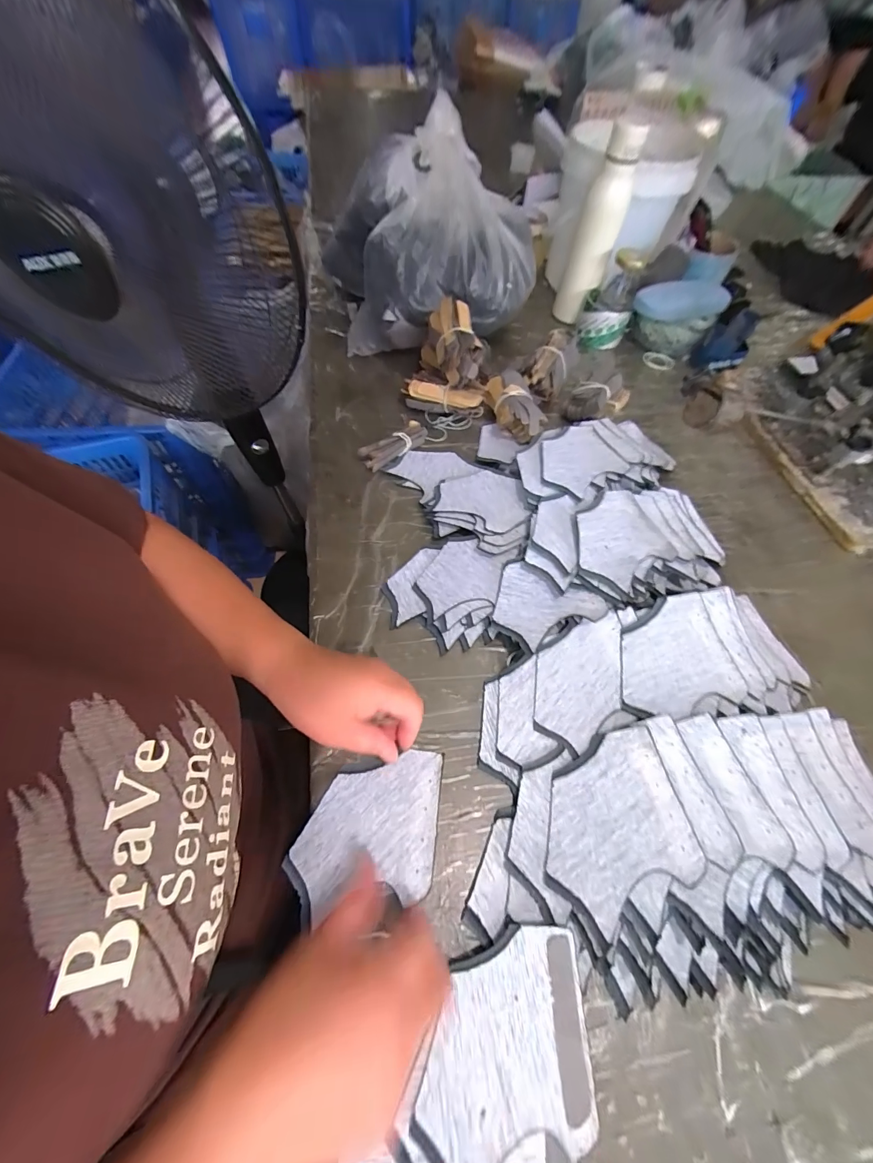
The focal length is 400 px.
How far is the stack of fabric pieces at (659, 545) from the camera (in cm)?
44.9
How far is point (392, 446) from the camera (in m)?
0.506
